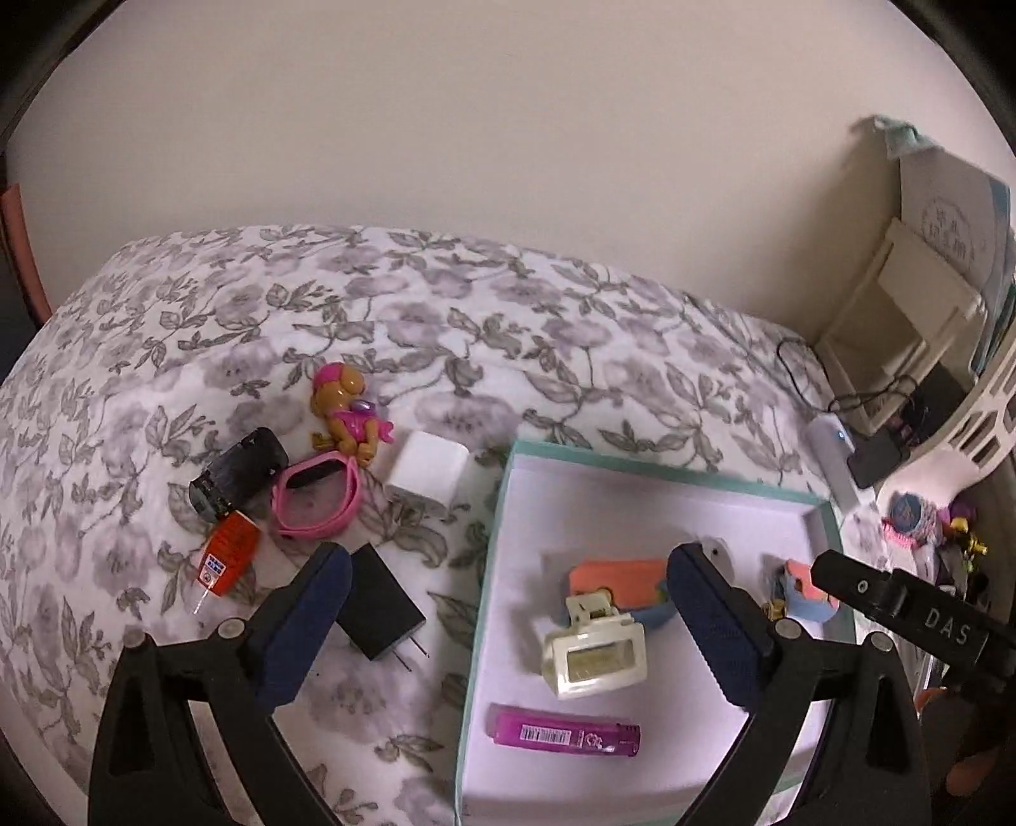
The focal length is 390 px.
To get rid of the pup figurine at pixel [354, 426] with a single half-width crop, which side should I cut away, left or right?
left
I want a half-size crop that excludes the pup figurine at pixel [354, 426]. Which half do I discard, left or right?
left
